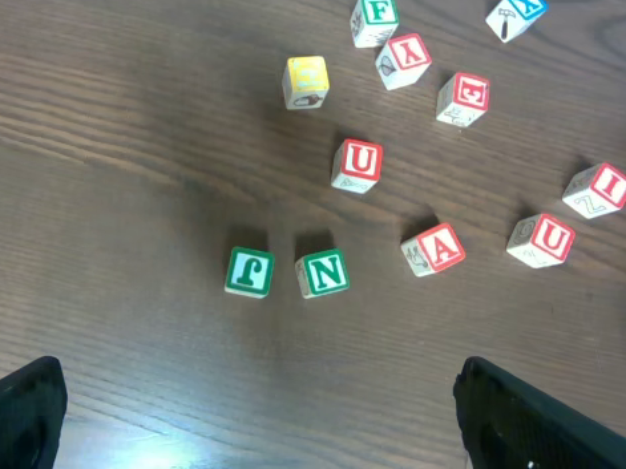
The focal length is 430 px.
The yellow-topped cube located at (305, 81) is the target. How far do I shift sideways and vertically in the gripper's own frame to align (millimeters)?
39 millimeters to the right, 27 millimeters up

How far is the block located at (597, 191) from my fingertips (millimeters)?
approx 379 millimeters

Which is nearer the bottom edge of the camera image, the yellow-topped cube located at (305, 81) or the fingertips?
the fingertips

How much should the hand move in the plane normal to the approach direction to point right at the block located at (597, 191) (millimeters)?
276 millimeters to the right, 52 millimeters down

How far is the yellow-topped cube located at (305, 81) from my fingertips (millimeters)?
approx 297 millimeters

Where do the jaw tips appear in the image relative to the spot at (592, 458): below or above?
above

